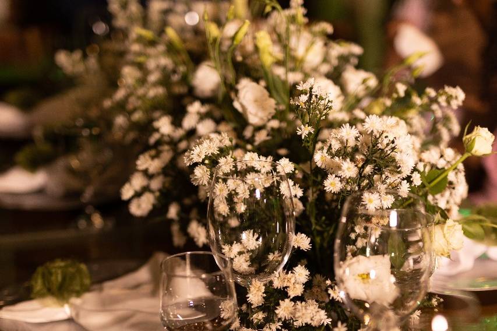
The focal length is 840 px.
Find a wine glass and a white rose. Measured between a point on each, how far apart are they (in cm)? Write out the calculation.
Wine glass: pixel (251, 218), depth ≈ 82.0 cm
White rose: pixel (369, 279), depth ≈ 75.9 cm
Offset across the image ≈ 11.7 cm
Depth offset = 82.0 - 75.9 = 6.1 cm
Straight-line distance = √(offset across the image² + depth offset²) = √(11.7² + 6.1²) = 13.2 cm
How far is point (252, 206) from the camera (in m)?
0.82
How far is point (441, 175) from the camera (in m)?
0.89
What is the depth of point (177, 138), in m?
1.07
